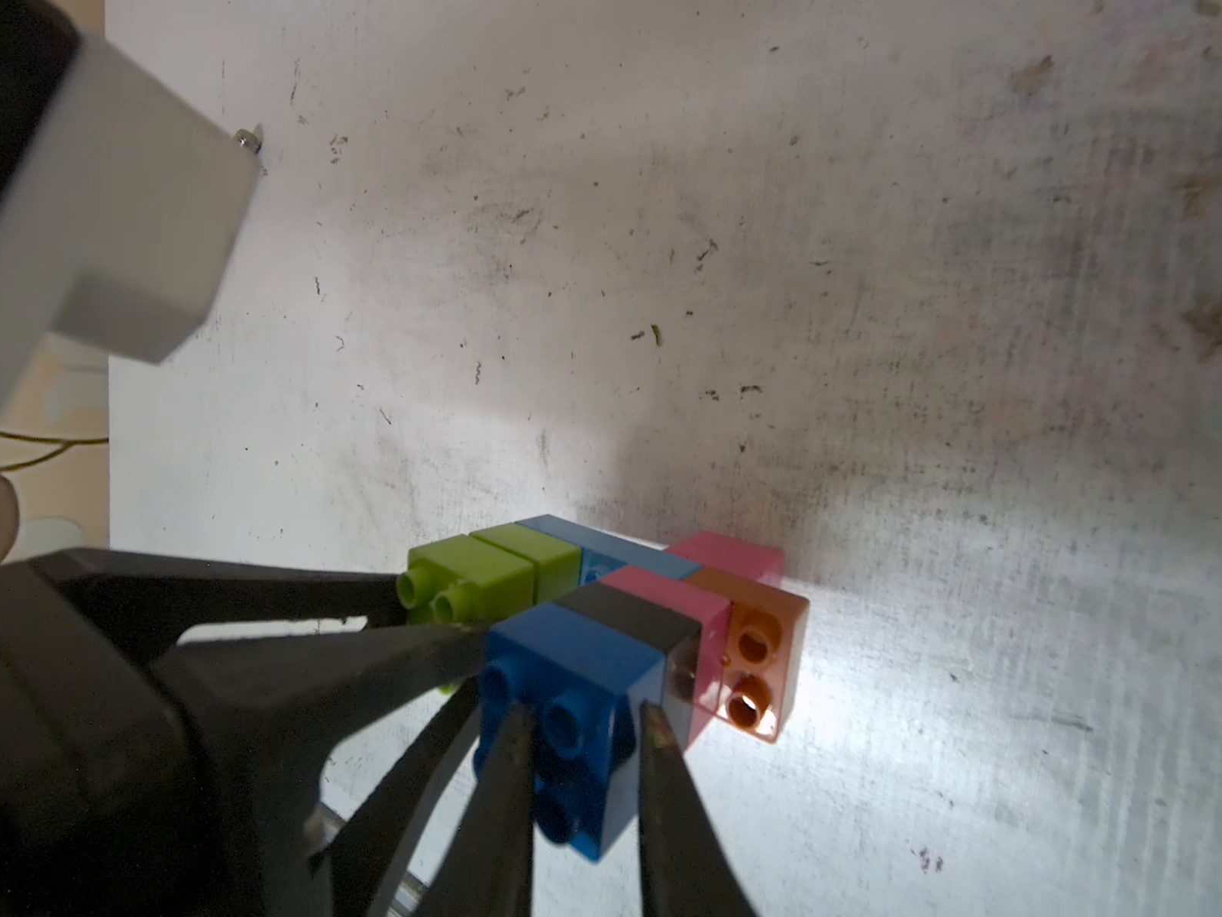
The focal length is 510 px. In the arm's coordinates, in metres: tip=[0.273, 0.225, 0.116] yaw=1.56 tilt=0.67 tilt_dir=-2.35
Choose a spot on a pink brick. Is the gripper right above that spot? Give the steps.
Pink brick: at (670, 594)
Spot straight below the gripper: (591, 740)
Gap right in the picture ≈ -0.002 m
Gap up in the picture ≈ 0.015 m
Picture right, in the arm's axes = (cos(yaw), sin(yaw)) = (cos(1.56), sin(1.56)) = (0.011, 1.000)
Picture up, in the arm's axes = (-sin(yaw), cos(yaw)) = (-1.000, 0.011)
Move = gap right × picture right + gap up × picture up = -0.002 × (0.011, 1.000) + 0.015 × (-1.000, 0.011) = (-0.015, -0.002) m
Target = tip + move = (0.273, 0.225) + (-0.015, -0.002) = (0.258, 0.223) m
Distance to move = √((-0.015)² + (-0.002)²) = 0.015 m
Lined up (within 0.02 m)? 0.015 < 0.02, so yes
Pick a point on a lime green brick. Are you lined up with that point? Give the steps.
Lime green brick: at (462, 584)
Spot straight below the gripper: (591, 740)
Gap right in the picture ≈ -0.057 m
Gap up in the picture ≈ 0.014 m
Picture right, in the arm's axes = (cos(yaw), sin(yaw)) = (cos(1.56), sin(1.56)) = (0.011, 1.000)
Picture up, in the arm's axes = (-sin(yaw), cos(yaw)) = (-1.000, 0.011)
Move = gap right × picture right + gap up × picture up = -0.057 × (0.011, 1.000) + 0.014 × (-1.000, 0.011) = (-0.015, -0.057) m
Target = tip + move = (0.273, 0.225) + (-0.015, -0.057) = (0.258, 0.168) m
Distance to move = √((-0.015)² + (-0.057)²) = 0.059 m
Lined up (within 0.02 m)? 0.059 ≥ 0.02, so no
